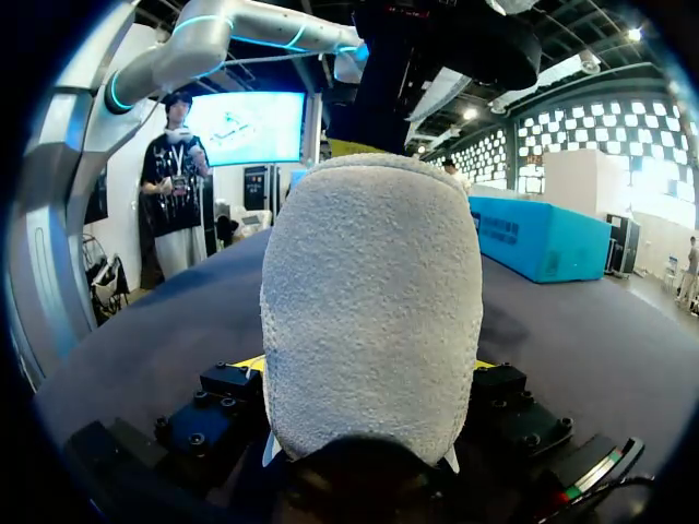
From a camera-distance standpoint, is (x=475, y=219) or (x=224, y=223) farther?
(x=224, y=223)

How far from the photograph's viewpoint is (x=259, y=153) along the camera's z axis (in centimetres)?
151.1

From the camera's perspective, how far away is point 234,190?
377.8cm

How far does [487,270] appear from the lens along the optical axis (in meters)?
0.389

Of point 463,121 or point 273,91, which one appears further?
point 463,121

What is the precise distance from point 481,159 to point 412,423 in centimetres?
767.5

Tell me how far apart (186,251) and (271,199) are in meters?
3.454

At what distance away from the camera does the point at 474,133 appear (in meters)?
5.878

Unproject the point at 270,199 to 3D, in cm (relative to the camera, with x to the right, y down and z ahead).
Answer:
(-186.5, -136.7, 413.0)

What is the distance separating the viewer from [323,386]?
50 millimetres

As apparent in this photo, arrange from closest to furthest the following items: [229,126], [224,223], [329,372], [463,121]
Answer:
[329,372]
[229,126]
[224,223]
[463,121]

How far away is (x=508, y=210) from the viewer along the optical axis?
39.9 centimetres

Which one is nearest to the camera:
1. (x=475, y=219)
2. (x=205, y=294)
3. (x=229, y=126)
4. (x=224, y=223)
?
(x=205, y=294)

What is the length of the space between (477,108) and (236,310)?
7258 millimetres

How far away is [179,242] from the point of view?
957 millimetres

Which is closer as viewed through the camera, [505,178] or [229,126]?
[229,126]

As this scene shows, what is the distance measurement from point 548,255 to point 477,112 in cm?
695.4

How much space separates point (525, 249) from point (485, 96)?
667.0 centimetres

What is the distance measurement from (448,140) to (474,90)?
2276mm

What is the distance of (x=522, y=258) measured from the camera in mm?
361

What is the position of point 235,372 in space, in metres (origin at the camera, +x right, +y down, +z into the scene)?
(-0.051, 0.041, 0.073)

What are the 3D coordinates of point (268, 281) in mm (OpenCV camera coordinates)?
(-27, 4, 60)

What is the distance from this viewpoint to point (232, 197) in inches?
146.72
